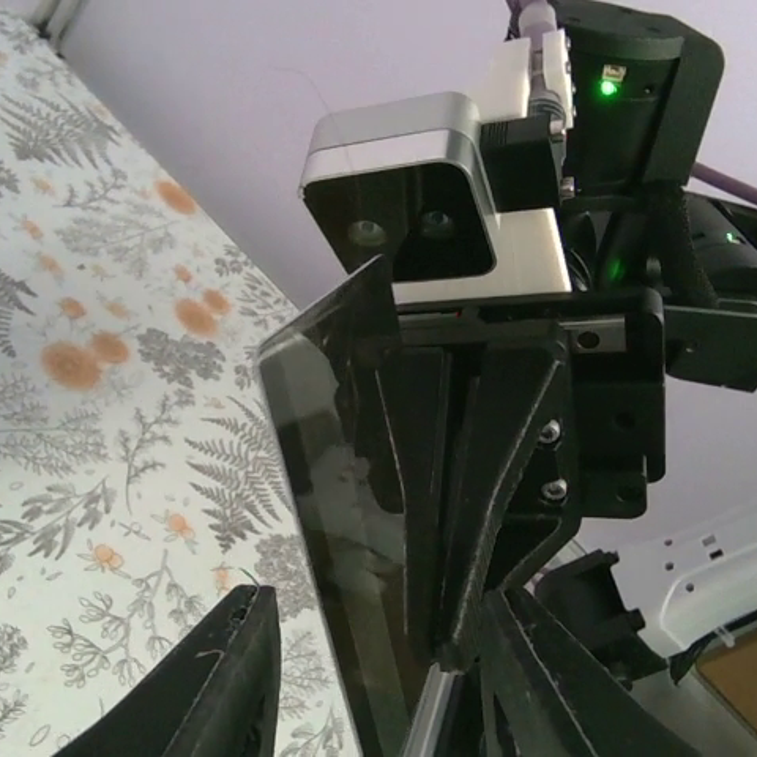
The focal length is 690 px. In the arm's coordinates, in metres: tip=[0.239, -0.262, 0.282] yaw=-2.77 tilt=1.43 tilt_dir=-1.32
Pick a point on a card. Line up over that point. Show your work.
Card: at (338, 503)
Spot straight below the gripper: below the picture
Offset right in the picture ~ -0.009 m
Offset up in the picture ~ 0.018 m
Picture right, in the arm's axes = (cos(yaw), sin(yaw)) = (cos(-2.77), sin(-2.77)) = (-0.932, -0.363)
Picture up, in the arm's axes = (-sin(yaw), cos(yaw)) = (0.363, -0.932)
Move = offset right * picture right + offset up * picture up = -0.009 * (-0.932, -0.363) + 0.018 * (0.363, -0.932) = (0.015, -0.014) m
New position = tip + move = (0.239, -0.262) + (0.015, -0.014) = (0.254, -0.276) m
Length of the move = sqrt(0.015**2 + (-0.014)**2) = 0.021 m
Lined up before the move (within 0.02 m)? 0.021 >= 0.02, so no
